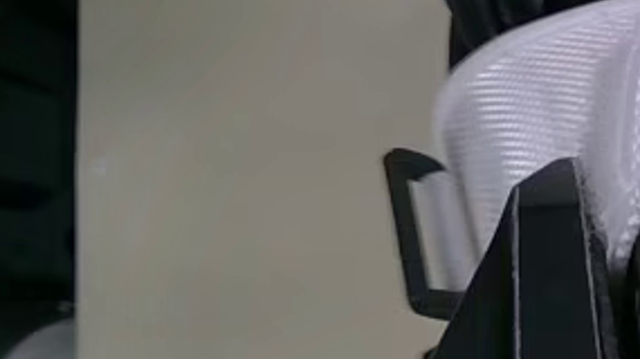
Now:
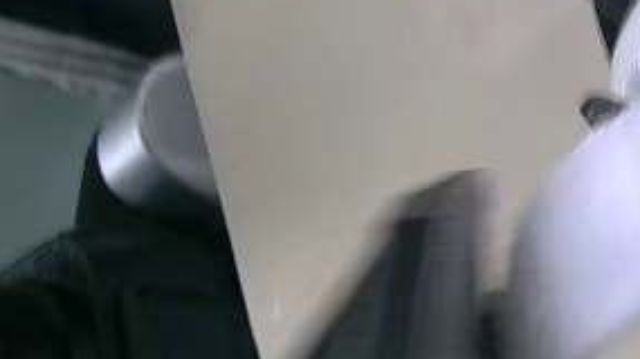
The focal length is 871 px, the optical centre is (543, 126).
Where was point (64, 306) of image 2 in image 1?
out of view
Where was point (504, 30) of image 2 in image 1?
out of view
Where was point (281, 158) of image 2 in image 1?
[146, 26]
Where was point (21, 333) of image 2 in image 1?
out of view
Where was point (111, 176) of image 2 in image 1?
out of view
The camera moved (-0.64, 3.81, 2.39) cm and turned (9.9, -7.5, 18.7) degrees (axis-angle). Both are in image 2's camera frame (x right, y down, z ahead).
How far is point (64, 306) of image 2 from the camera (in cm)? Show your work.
Match in image 1: out of view, so can't triangulate
Estimated depth ≈ 32.3 cm
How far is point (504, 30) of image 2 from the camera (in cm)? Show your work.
Match in image 1: out of view, so can't triangulate
Estimated depth ≈ 20.6 cm
